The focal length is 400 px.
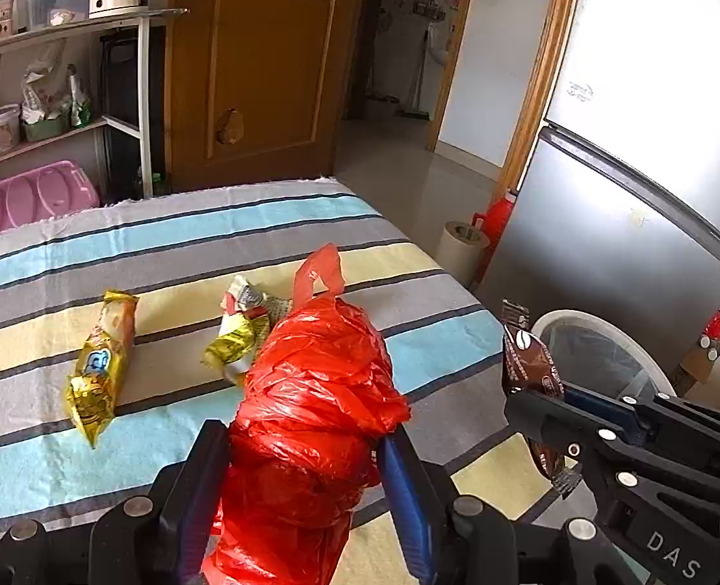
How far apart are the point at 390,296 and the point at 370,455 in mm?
216

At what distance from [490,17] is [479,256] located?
73.55 inches

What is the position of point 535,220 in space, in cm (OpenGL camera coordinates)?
(34.9, 14.6, -72.8)

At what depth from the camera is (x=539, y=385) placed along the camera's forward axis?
0.16m

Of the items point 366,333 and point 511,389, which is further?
point 511,389

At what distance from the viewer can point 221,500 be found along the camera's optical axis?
0.09m

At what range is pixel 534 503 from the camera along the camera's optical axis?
7.60 inches

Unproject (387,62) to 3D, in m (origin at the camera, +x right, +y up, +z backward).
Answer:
(0.287, 1.923, -2.946)

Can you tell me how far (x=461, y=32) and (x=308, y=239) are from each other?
2.44 m

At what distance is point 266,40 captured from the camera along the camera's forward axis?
1.09 meters

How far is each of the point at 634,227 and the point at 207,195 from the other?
693 mm

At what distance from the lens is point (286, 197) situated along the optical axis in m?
0.41

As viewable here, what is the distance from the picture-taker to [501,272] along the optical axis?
0.82m

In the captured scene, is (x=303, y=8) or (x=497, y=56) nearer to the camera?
(x=303, y=8)

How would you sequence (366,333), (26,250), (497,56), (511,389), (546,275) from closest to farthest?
(366,333), (511,389), (26,250), (546,275), (497,56)

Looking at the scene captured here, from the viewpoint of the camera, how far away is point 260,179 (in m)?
1.40

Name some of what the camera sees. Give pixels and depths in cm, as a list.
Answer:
- crumpled red plastic bag (309,442): 9.5 cm

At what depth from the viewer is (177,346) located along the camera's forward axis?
228 millimetres
